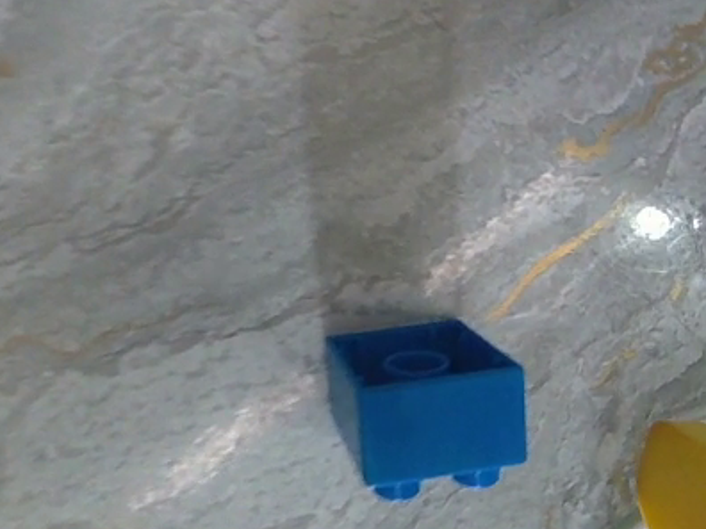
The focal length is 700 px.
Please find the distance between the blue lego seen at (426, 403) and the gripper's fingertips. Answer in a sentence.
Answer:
The blue lego seen at (426, 403) is located 4.1 cm from the end effector's fingertips.
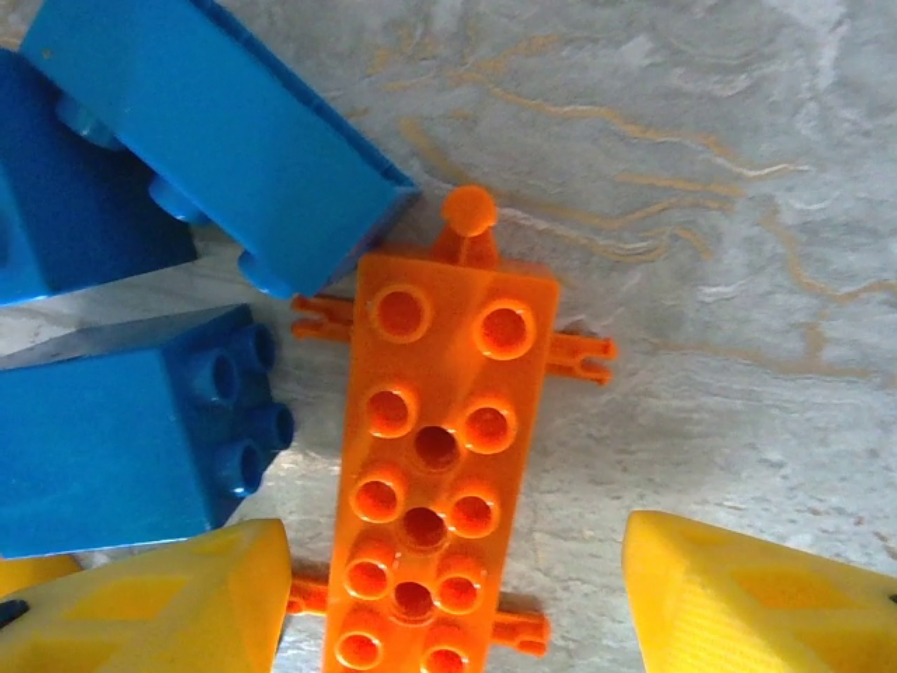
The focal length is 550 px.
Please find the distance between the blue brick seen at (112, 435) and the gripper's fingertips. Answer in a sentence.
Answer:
The blue brick seen at (112, 435) is located 5.7 cm from the end effector's fingertips.
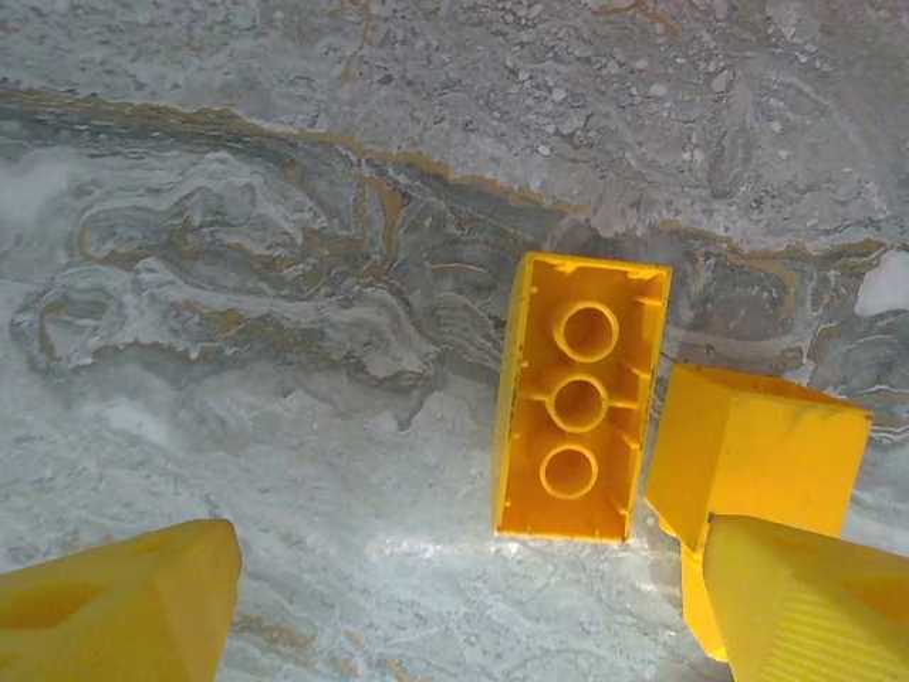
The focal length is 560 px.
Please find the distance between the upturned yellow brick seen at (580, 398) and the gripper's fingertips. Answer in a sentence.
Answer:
The upturned yellow brick seen at (580, 398) is located 4.8 cm from the end effector's fingertips.
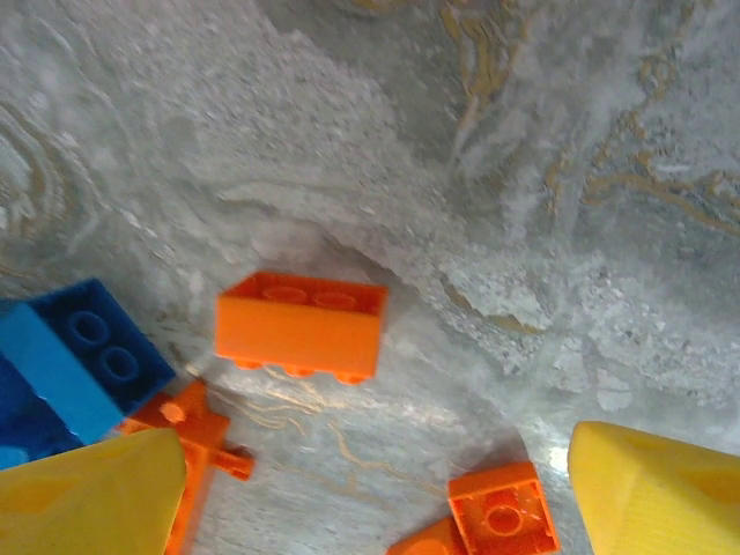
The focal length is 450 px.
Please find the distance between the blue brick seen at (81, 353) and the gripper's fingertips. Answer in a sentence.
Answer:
The blue brick seen at (81, 353) is located 11.1 cm from the end effector's fingertips.
